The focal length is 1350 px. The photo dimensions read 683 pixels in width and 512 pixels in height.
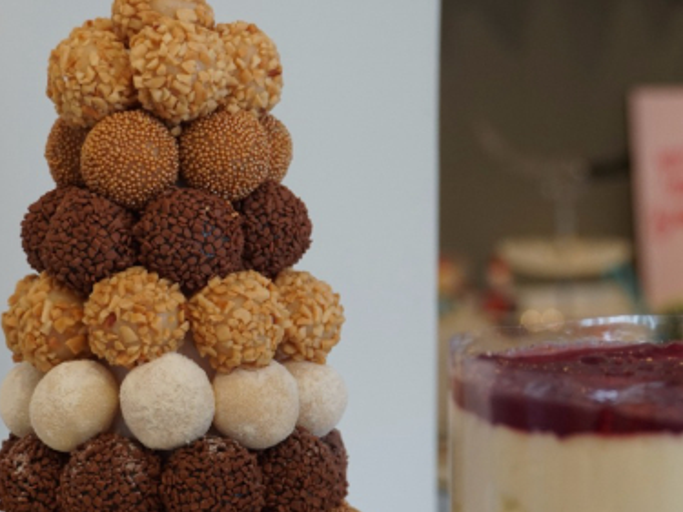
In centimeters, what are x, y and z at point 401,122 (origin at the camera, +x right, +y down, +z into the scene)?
(5, -10, 107)

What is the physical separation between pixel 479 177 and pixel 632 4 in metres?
0.62

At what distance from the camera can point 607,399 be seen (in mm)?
496

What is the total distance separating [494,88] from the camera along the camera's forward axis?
3091 millimetres

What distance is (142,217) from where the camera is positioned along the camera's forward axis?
644mm

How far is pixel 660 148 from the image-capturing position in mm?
3239

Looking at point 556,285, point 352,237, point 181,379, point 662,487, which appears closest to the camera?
point 662,487

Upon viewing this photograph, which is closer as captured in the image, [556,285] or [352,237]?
[352,237]

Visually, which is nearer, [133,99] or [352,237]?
[133,99]

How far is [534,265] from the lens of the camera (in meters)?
2.97

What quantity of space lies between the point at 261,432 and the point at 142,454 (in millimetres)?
57

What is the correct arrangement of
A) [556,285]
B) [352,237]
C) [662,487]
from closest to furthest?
[662,487] → [352,237] → [556,285]

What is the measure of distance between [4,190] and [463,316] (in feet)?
4.12

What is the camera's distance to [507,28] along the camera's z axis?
3087 mm

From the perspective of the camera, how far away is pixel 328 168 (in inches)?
40.4

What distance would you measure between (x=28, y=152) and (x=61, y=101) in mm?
230

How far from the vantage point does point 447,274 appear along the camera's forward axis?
2784 millimetres

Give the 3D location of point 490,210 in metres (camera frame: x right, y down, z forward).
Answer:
(0.34, -0.10, 3.07)

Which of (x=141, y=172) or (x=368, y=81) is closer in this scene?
(x=141, y=172)

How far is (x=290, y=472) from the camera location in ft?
2.17

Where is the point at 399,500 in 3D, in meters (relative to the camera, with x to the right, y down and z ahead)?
(0.05, 0.19, 1.08)

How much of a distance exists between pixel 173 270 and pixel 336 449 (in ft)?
0.46

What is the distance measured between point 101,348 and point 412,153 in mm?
486
